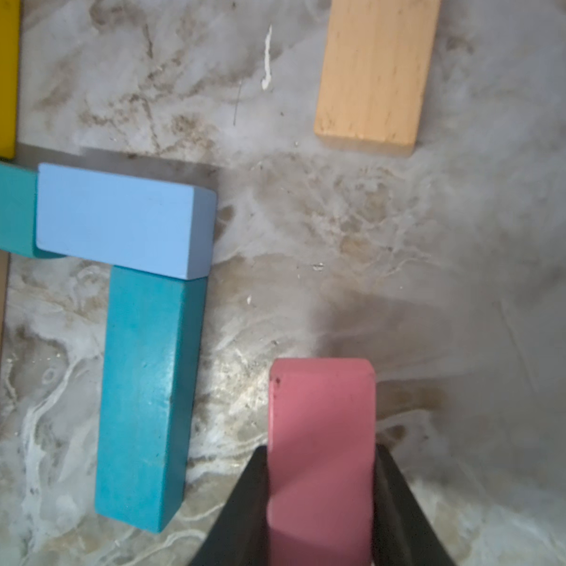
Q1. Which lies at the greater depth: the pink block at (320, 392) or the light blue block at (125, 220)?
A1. The light blue block

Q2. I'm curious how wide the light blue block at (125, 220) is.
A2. 2.8 cm

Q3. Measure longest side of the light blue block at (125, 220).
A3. 6.2 cm

